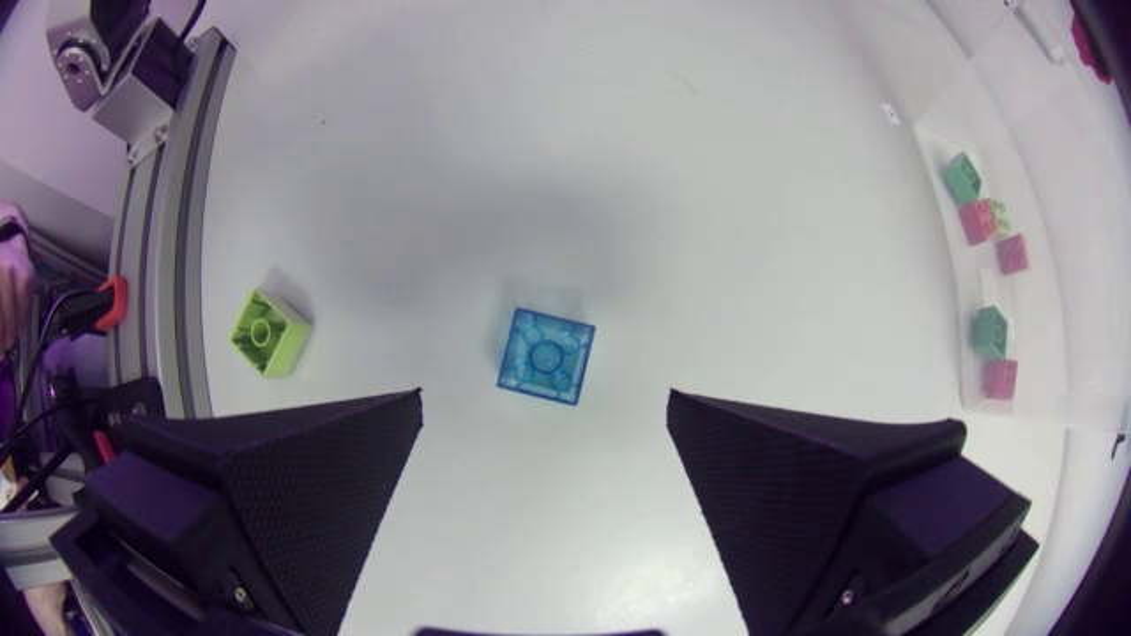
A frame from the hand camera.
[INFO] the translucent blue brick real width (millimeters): 31
